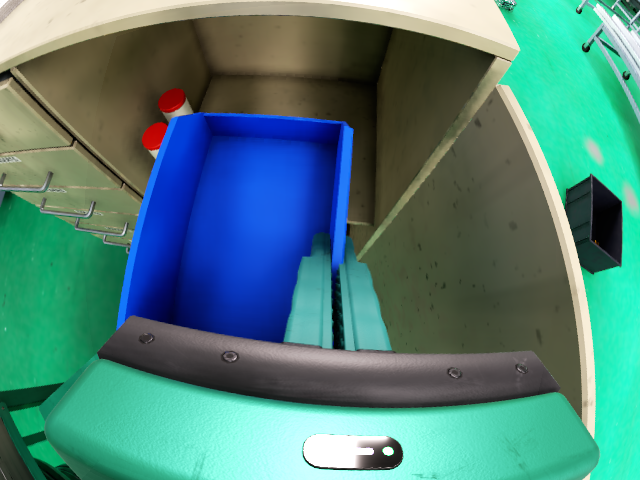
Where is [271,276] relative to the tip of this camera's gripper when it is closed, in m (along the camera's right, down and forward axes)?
(-0.044, 0.020, 0.012)

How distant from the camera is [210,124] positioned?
234 millimetres

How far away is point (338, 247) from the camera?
6.31 inches

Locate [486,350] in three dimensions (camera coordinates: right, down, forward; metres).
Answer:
(0.158, 0.105, 0.242)

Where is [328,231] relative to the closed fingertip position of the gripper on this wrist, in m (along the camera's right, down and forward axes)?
(-0.001, -0.014, 0.024)

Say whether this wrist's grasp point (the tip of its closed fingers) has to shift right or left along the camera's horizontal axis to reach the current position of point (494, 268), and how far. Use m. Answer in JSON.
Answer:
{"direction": "right", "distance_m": 0.140}

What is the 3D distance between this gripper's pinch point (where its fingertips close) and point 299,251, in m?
0.030

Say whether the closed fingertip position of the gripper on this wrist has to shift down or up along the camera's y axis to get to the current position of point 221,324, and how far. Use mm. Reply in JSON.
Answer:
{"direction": "down", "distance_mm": 56}

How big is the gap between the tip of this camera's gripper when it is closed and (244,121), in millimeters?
127

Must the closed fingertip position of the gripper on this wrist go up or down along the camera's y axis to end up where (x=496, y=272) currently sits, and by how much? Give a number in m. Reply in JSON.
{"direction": "down", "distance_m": 0.020}

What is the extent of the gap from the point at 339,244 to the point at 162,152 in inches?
5.06

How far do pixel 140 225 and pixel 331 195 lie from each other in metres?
0.145

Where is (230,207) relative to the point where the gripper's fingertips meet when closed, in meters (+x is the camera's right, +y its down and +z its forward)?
(-0.080, -0.033, 0.026)

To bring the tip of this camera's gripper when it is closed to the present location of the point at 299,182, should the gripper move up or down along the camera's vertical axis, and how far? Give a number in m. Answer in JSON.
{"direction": "up", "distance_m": 0.054}

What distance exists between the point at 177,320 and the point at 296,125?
0.180 m

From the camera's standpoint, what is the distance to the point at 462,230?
10.66 inches

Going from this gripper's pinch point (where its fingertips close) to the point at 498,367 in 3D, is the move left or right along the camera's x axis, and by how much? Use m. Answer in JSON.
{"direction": "right", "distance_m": 0.044}

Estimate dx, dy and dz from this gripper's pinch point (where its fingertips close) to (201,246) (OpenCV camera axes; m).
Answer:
(-0.101, -0.002, 0.016)

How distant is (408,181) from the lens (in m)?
0.408

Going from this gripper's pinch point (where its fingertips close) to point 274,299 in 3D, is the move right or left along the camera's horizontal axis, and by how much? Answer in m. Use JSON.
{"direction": "left", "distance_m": 0.041}
